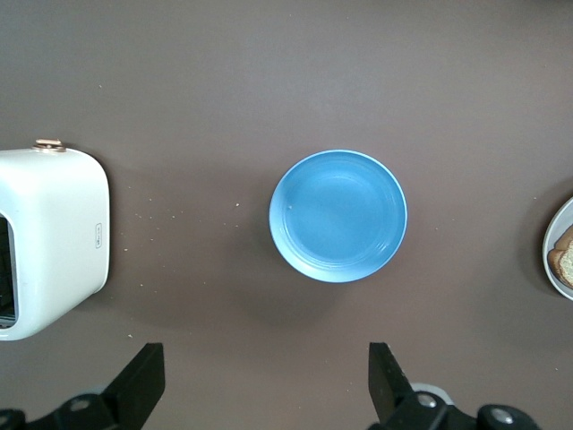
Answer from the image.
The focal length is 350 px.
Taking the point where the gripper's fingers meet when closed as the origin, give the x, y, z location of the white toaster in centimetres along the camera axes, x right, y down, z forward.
(-26.9, -9.8, 24.6)
